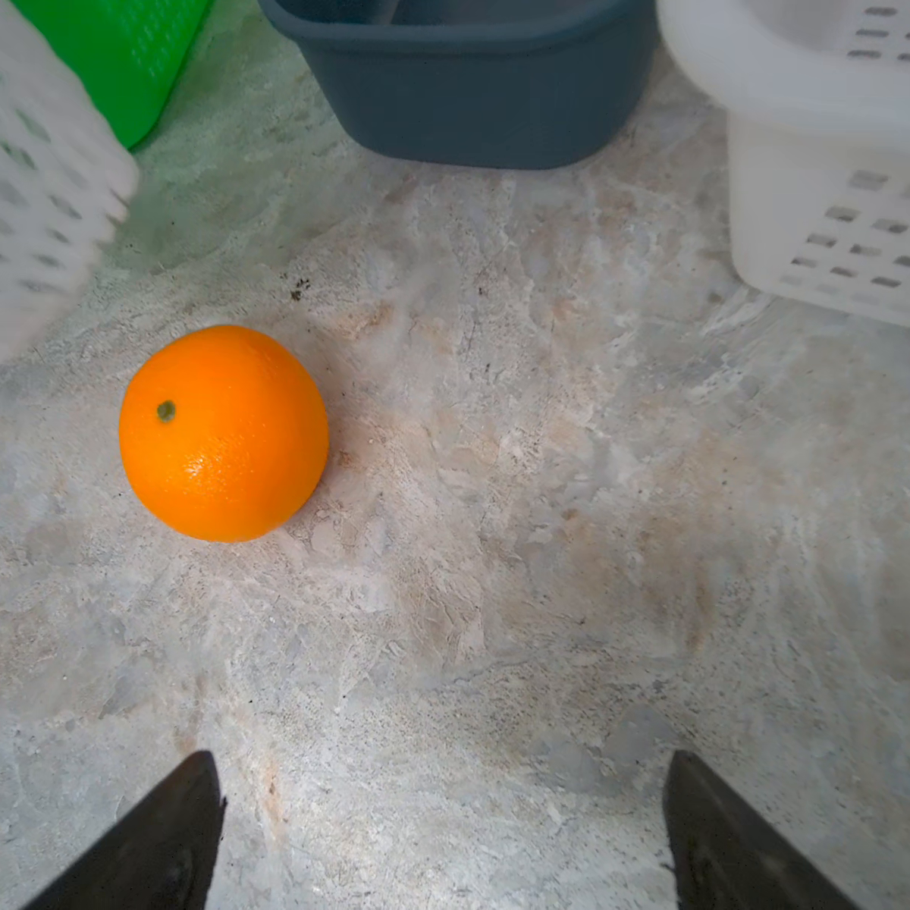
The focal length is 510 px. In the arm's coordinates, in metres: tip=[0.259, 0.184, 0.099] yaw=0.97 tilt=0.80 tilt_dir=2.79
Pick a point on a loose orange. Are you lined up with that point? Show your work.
Loose orange: pixel (223, 434)
Where the gripper would land, going straight down: (503, 718)
Offset right in the picture ≈ -0.083 m
Offset up in the picture ≈ 0.085 m
Picture right, in the arm's axes = (cos(yaw), sin(yaw)) = (cos(0.97), sin(0.97)) = (0.565, 0.825)
Picture up, in the arm's axes = (-sin(yaw), cos(yaw)) = (-0.825, 0.565)
Move = offset right · picture right + offset up · picture up = -0.083 · (0.565, 0.825) + 0.085 · (-0.825, 0.565) = (-0.117, -0.020) m
Goal = tip + move = (0.259, 0.184) + (-0.117, -0.020) = (0.142, 0.164) m
Distance to move = √((-0.117)² + (-0.020)²) = 0.119 m
Lined up (within 0.02 m)? 0.119 ≥ 0.02, so no
